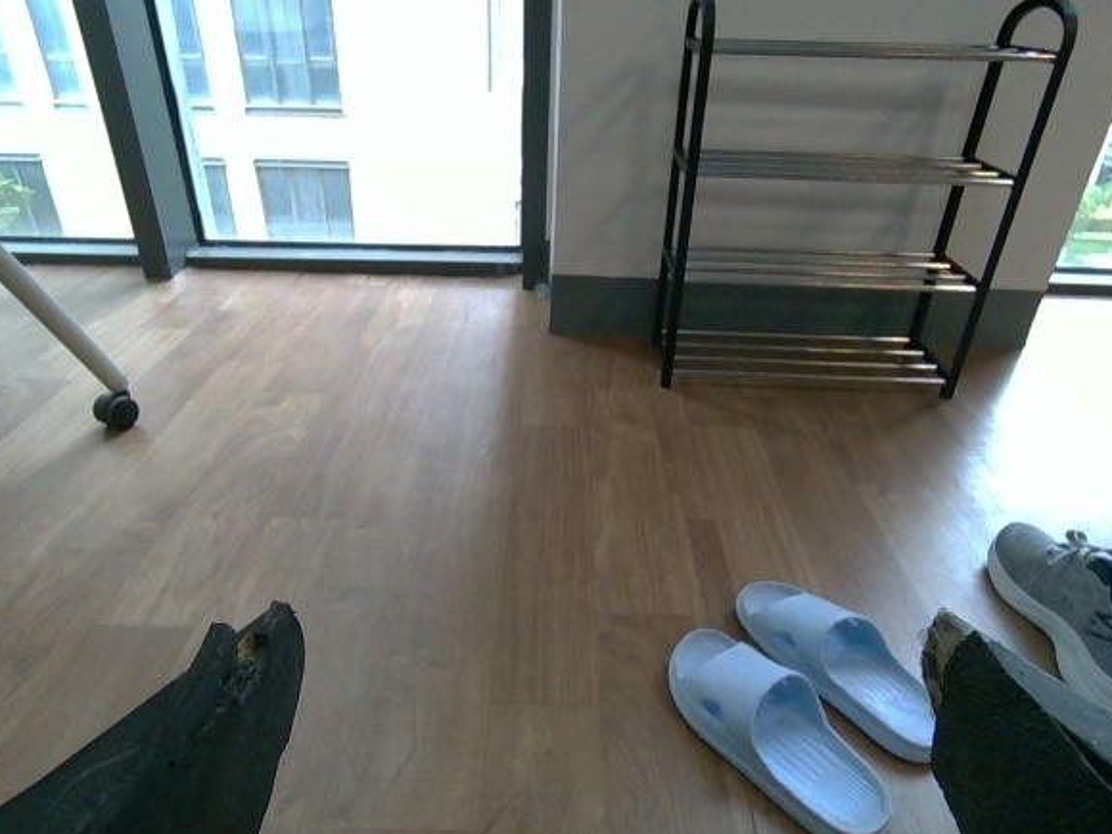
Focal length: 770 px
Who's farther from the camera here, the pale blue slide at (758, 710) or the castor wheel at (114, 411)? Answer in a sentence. The castor wheel is further.
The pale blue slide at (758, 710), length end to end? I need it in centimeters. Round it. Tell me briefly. around 23 cm
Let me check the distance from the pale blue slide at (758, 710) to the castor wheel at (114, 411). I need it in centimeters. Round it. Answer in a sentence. The distance is about 103 cm.
